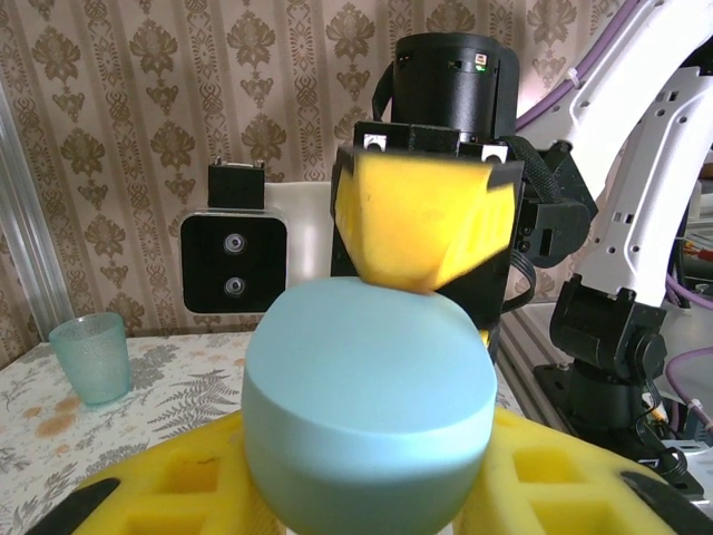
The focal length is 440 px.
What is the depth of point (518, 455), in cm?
6.8
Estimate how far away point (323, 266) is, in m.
0.180
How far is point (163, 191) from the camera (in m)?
0.682
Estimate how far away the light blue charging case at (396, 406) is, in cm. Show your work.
True size ≈ 3.7 cm
Edge pixels: (242, 406), (494, 406)
Size in the image = 494 − 242 = 252 px
Distance from the camera = focal length × true size ÷ size in the image = 440 × 3.7 ÷ 252 = 6.5 cm
